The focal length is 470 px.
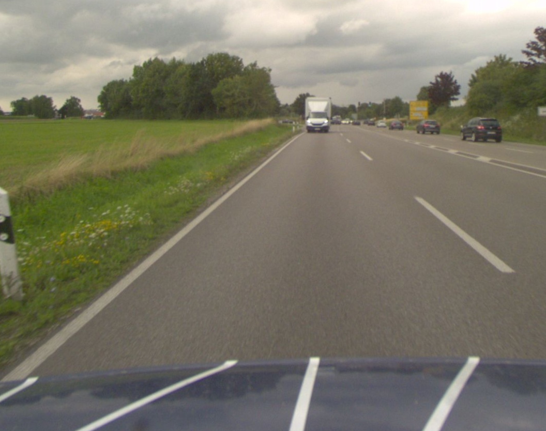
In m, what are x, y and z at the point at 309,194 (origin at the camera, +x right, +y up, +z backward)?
(0.80, 0.48, -10.03)

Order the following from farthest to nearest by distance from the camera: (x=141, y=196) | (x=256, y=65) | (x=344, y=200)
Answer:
(x=256, y=65) > (x=141, y=196) > (x=344, y=200)

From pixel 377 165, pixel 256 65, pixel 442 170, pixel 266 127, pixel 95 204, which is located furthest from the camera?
pixel 256 65

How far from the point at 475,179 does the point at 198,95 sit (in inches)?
2509

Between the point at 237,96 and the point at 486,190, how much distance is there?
57.4 metres

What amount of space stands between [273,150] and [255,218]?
1461 cm

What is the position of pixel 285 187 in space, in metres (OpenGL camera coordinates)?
(0.34, 0.71, -11.25)

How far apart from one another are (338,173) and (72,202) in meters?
6.91

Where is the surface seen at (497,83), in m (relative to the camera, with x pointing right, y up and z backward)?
(26.44, 15.25, -51.39)

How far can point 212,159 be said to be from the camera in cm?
1982

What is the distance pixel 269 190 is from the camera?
1077cm

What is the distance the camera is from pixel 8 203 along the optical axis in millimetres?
8478

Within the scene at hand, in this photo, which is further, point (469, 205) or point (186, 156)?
point (186, 156)

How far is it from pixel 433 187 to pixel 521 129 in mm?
31928

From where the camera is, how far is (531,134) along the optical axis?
113 ft

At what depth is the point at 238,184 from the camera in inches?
477

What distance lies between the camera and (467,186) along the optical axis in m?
10.5

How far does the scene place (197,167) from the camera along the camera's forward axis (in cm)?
1738

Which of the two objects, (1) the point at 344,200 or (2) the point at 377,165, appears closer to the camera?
(1) the point at 344,200

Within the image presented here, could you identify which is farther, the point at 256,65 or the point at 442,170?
the point at 256,65

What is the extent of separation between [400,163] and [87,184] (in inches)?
388

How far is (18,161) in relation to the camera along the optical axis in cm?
1805

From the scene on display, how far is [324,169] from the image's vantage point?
14537 millimetres
